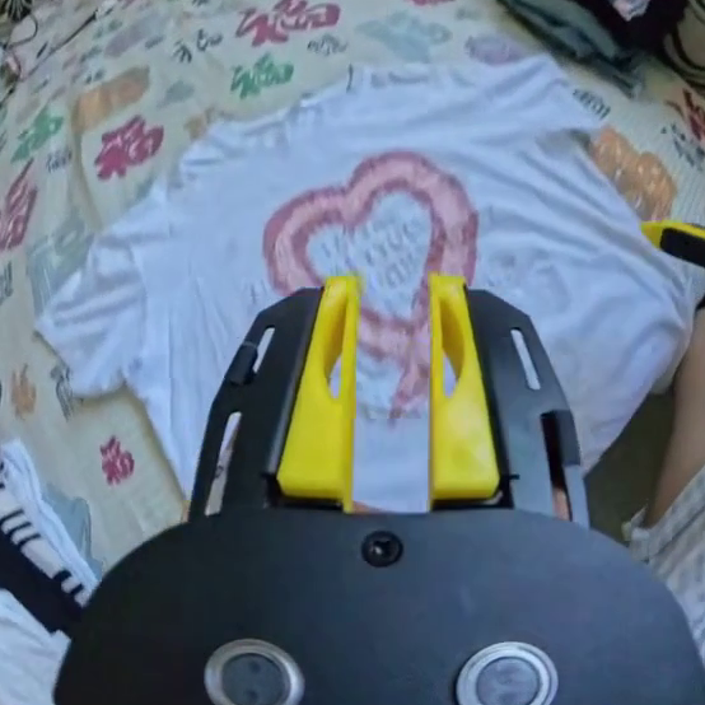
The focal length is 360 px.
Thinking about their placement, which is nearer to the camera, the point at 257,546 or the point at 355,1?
the point at 257,546

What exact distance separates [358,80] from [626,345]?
1.743 ft

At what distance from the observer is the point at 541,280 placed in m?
0.361

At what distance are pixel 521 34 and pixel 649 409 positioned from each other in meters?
0.708

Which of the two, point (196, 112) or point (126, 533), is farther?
point (196, 112)

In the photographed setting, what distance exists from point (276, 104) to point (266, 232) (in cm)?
22.2

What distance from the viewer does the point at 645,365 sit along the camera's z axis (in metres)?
0.344

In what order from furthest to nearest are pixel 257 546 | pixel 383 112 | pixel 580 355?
pixel 383 112 → pixel 580 355 → pixel 257 546

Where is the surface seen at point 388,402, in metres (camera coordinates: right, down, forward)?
(0.036, 0.052, 0.365)

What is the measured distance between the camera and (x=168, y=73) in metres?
0.490

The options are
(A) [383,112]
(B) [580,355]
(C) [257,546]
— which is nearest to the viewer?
(C) [257,546]

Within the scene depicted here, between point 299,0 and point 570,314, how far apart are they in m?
0.808

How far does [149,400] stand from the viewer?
1.245 ft

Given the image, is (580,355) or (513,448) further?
(580,355)

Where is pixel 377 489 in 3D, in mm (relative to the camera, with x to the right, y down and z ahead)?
(22, 135, 345)

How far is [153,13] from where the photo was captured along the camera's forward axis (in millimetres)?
566

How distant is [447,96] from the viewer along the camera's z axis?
16.58 inches

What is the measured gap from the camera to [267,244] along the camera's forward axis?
400mm

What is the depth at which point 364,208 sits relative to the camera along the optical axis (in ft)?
1.304

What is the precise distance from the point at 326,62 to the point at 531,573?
0.645 metres

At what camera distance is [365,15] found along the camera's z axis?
479mm

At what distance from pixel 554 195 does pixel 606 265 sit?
11.4 centimetres

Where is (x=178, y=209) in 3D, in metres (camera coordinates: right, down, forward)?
(-0.238, -0.178, 0.422)
